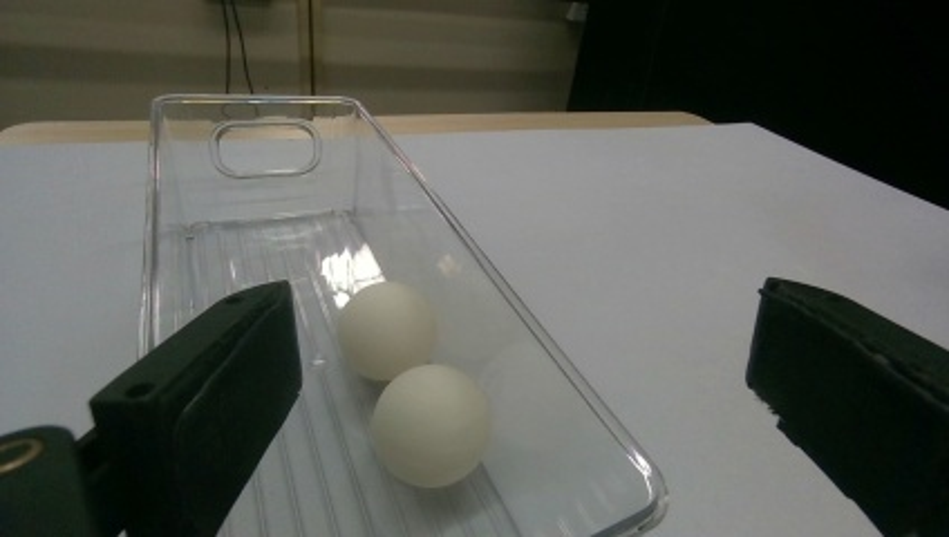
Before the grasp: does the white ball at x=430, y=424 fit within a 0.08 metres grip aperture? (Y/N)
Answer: Y
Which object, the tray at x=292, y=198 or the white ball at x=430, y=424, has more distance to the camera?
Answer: the tray
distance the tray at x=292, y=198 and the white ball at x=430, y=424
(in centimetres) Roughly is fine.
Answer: around 20 centimetres
